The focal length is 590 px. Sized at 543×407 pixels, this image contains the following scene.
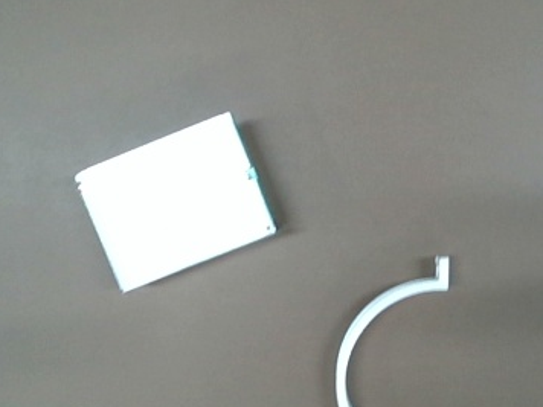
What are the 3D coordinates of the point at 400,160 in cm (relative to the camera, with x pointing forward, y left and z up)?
(47.7, -10.5, 3.5)

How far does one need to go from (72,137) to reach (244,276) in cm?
18.4

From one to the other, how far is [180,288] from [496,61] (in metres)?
0.319

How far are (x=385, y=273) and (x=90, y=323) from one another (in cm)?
25.2

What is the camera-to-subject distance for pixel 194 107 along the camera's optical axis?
496 mm

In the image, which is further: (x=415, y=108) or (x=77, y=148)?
(x=77, y=148)

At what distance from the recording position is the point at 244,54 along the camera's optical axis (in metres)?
0.490

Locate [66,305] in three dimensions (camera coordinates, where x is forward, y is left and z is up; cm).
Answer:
(51.3, 17.3, -8.7)

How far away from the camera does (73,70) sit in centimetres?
50.6

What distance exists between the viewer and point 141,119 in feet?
1.644

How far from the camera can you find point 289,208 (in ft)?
1.603

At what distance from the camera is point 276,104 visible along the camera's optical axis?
48.8 cm

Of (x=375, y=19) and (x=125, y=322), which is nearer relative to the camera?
(x=375, y=19)

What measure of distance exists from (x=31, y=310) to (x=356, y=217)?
0.942 ft

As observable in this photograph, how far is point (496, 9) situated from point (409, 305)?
24.9 centimetres

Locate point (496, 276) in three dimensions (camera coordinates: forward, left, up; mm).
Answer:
(470, -185, -60)

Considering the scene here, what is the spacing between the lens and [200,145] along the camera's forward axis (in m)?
0.456

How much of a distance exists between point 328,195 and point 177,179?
121 mm

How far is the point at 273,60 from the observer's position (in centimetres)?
48.7

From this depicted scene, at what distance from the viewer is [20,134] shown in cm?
51.3
